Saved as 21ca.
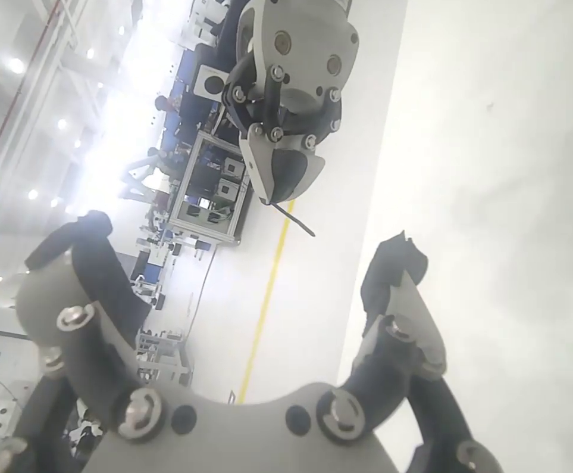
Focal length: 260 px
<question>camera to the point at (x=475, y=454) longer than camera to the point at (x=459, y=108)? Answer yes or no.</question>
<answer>no</answer>
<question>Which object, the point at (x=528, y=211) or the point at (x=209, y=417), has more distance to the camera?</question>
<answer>point at (x=528, y=211)</answer>
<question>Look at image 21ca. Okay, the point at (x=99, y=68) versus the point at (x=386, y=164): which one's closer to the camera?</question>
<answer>point at (x=386, y=164)</answer>
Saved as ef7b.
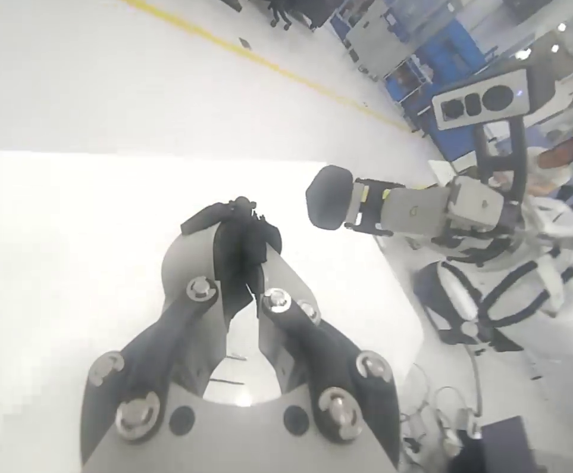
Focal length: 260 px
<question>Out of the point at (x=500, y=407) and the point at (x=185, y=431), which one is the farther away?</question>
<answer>point at (x=500, y=407)</answer>
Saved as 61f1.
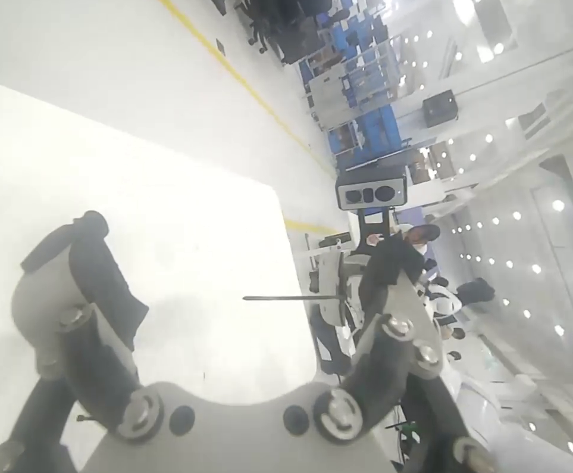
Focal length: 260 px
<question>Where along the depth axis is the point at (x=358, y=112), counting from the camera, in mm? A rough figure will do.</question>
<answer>5310</answer>
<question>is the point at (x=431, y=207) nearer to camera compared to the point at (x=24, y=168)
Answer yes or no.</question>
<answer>no</answer>
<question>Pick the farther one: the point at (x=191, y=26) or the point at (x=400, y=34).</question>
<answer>point at (x=400, y=34)</answer>
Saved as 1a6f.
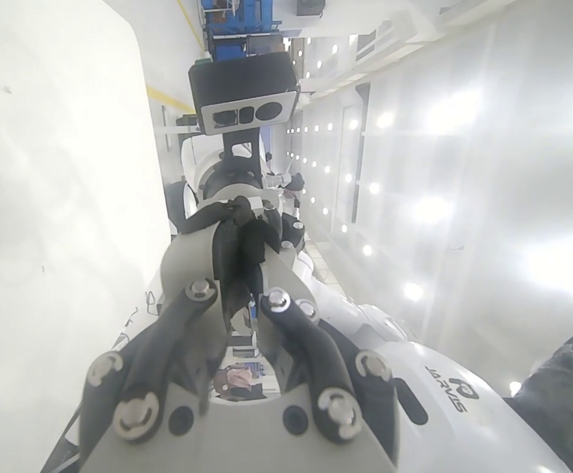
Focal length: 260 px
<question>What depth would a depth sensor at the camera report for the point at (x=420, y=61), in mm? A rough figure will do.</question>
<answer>5376</answer>
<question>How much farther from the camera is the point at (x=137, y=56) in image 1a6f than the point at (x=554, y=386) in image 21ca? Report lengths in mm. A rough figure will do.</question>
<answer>309</answer>
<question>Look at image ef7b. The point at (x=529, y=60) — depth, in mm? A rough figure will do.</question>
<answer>202</answer>
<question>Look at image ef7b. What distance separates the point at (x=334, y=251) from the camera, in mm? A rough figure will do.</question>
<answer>683</answer>
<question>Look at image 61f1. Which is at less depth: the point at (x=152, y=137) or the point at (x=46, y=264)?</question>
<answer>point at (x=46, y=264)</answer>
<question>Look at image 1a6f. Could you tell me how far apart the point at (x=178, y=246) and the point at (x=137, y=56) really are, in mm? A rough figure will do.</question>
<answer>717</answer>
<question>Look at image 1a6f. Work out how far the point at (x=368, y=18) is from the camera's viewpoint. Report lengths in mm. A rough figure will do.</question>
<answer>5148</answer>
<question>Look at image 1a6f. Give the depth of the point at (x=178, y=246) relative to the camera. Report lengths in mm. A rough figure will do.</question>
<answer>114</answer>
